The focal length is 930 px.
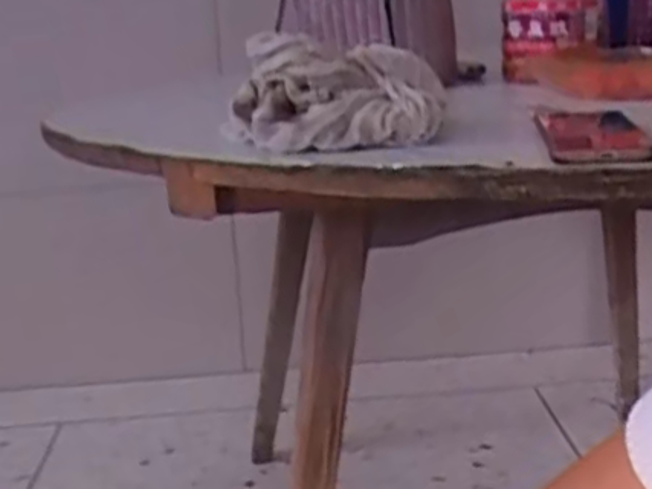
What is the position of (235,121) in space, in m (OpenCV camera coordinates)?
(-0.070, -0.096, 0.723)

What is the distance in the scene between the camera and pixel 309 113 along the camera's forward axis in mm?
697

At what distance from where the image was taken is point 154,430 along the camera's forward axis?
1.718 meters

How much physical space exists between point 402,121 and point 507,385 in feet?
3.916

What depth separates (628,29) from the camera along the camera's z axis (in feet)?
3.805

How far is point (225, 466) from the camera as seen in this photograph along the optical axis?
1.535m

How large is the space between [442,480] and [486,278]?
0.423 metres

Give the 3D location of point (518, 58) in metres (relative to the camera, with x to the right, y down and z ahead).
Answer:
(0.222, -0.214, 1.067)

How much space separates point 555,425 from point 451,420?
0.179m

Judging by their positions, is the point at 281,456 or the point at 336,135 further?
the point at 281,456

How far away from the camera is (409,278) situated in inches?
61.64

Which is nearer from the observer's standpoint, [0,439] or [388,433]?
[388,433]

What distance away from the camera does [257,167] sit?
0.673 m

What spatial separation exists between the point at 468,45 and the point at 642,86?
2.359 feet

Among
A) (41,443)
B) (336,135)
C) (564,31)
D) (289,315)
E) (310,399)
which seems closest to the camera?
(336,135)

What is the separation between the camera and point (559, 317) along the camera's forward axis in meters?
1.871

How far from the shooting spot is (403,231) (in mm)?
837

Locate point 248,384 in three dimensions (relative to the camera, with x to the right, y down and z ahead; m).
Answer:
(-0.151, 0.272, 1.804)

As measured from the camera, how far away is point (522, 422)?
1632mm

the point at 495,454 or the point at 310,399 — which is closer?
the point at 310,399

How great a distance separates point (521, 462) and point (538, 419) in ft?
0.560

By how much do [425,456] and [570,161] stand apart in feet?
3.239

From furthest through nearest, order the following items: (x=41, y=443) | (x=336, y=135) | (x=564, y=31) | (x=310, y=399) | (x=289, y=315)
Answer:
(x=41, y=443) → (x=289, y=315) → (x=564, y=31) → (x=310, y=399) → (x=336, y=135)
